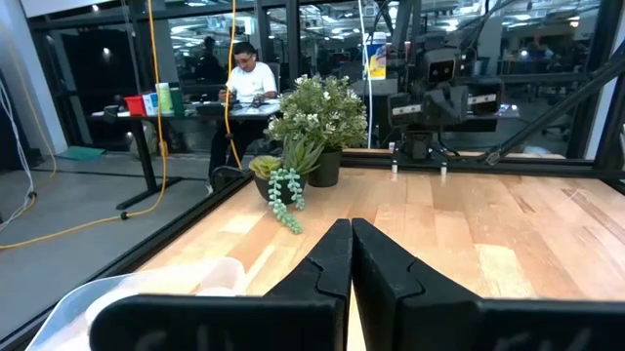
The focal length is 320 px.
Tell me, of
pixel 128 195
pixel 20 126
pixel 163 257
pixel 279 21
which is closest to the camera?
pixel 163 257

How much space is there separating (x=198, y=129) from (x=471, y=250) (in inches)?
149.21

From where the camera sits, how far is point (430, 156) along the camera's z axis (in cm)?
73.5

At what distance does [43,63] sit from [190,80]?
1.853 m

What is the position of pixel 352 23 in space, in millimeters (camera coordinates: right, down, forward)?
(371, -1582, 3207)

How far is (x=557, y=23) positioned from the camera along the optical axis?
2.898 meters

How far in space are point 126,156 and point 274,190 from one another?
4.350 m

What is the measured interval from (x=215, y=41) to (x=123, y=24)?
1.091 m

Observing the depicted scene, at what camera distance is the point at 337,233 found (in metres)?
0.091

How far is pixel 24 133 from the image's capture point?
3571 mm

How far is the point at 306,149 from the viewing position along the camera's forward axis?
56.3 cm

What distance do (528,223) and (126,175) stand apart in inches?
151.95

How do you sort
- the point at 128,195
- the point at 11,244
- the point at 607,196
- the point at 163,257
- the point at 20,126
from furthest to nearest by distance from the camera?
the point at 20,126 > the point at 128,195 > the point at 11,244 > the point at 607,196 > the point at 163,257

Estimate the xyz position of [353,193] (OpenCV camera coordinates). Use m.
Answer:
(0.074, 0.029, 0.624)

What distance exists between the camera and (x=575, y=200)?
21.67 inches

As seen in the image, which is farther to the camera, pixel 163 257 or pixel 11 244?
pixel 11 244

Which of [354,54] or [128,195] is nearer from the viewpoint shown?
[128,195]

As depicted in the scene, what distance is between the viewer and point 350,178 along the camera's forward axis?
704 millimetres

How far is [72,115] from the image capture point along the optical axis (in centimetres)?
402.9

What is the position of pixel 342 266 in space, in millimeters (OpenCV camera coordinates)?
(6, 20, 70)

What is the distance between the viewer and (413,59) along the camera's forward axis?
576 mm

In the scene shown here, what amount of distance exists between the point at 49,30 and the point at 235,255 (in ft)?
15.722

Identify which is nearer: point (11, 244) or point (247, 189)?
point (247, 189)
